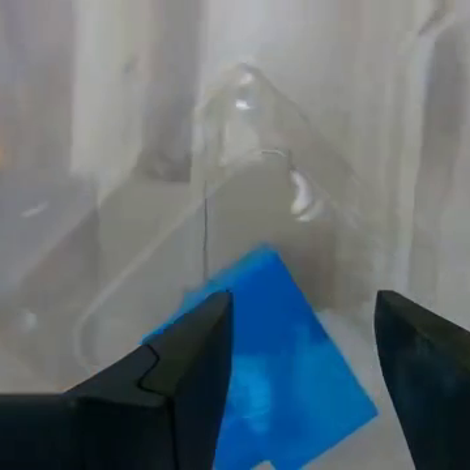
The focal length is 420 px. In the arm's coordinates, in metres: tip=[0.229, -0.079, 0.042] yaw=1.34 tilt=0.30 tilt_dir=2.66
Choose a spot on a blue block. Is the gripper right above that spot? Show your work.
Blue block: at (268, 346)
Going straight down, the gripper lands at: (292, 288)
Error right in the image ~ -0.008 m
Error up in the image ~ -0.019 m
Image right, in the arm's axes = (cos(yaw), sin(yaw)) = (cos(1.34), sin(1.34)) = (0.229, 0.973)
Image up, in the arm's axes = (-sin(yaw), cos(yaw)) = (-0.973, 0.229)
Move = error right * image right + error up * image up = -0.008 * (0.229, 0.973) + (-0.019) * (-0.973, 0.229) = (0.017, -0.012) m
New position = tip + move = (0.229, -0.079) + (0.017, -0.012) = (0.246, -0.091) m
Length of the move = sqrt(0.017**2 + (-0.012)**2) = 0.021 m
Lined up (within 0.02 m)? 0.021 >= 0.02, so no
